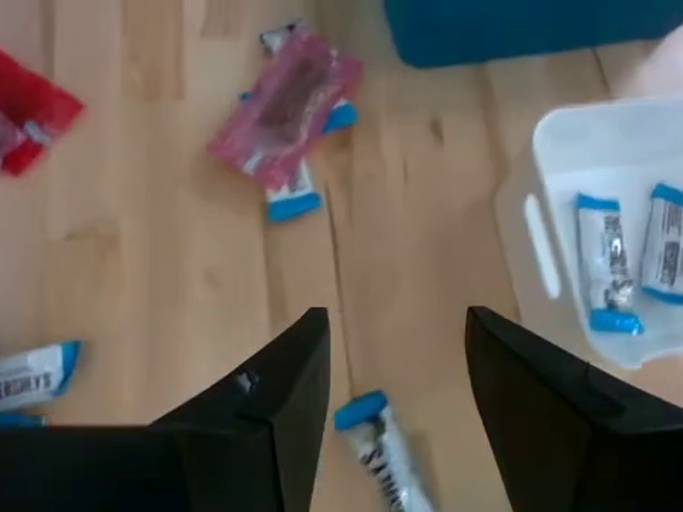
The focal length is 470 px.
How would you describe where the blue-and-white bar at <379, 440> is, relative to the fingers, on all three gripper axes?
About 0.004 metres left, 0.132 metres down and 0.109 metres forward.

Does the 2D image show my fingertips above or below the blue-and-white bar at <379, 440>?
The fingertips appear above the blue-and-white bar at <379, 440> in the 2D image.

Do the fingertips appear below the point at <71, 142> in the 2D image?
Yes.

